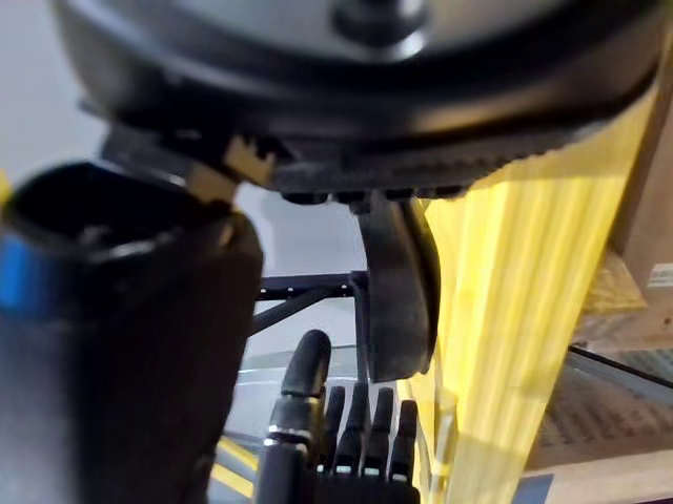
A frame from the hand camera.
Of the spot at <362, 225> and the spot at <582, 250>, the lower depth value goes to the spot at <582, 250>.
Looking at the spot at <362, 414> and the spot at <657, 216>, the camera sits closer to the spot at <362, 414>.
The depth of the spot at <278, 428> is 0.13 metres.
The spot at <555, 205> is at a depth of 0.10 metres.
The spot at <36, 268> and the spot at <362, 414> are 0.23 metres apart.
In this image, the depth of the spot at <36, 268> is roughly 0.04 metres.
